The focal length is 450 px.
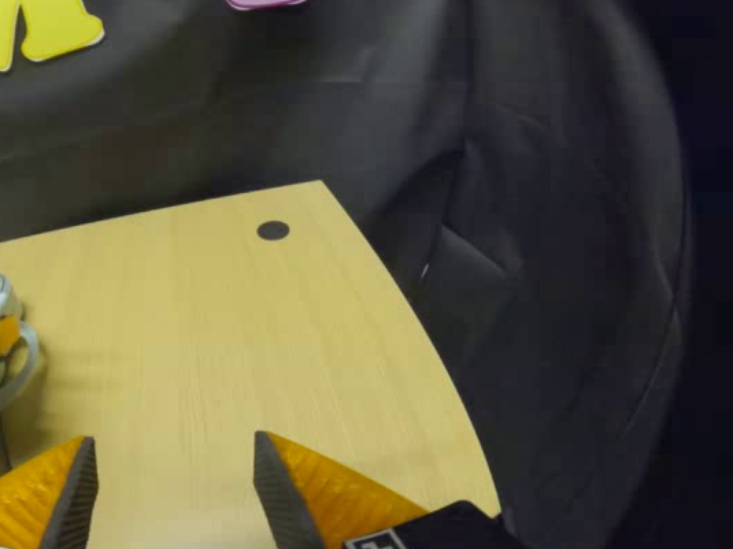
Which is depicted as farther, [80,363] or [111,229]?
[111,229]

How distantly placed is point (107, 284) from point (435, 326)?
1014 millimetres

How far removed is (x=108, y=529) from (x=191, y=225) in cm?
57.8

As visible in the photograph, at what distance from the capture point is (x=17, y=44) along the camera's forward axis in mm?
422

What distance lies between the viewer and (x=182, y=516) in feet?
1.092

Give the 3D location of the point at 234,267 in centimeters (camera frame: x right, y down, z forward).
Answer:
(-19.8, -1.1, 63.1)

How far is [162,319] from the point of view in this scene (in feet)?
1.735

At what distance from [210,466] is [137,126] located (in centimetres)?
61.3

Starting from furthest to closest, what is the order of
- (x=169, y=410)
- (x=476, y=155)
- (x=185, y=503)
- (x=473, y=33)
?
(x=476, y=155) > (x=473, y=33) > (x=169, y=410) > (x=185, y=503)

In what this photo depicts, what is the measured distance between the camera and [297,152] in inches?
31.65

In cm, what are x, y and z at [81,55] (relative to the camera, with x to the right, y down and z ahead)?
(-40.5, -40.2, 48.5)

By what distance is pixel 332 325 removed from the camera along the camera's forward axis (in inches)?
21.97

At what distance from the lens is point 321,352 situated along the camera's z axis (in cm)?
51.8

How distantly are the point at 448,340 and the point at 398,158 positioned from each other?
67.3 cm

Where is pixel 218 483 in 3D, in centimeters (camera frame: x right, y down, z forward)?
(-12.4, 24.0, 36.9)

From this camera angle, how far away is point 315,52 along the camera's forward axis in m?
0.682

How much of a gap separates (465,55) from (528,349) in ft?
2.644

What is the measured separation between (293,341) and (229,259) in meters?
0.209

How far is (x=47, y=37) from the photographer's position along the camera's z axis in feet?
1.437

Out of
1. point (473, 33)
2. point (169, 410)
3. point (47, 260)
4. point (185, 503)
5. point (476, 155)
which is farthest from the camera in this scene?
point (476, 155)

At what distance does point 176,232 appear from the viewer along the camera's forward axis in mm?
694

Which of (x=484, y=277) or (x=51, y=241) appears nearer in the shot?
(x=51, y=241)

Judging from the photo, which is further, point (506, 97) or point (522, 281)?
point (522, 281)
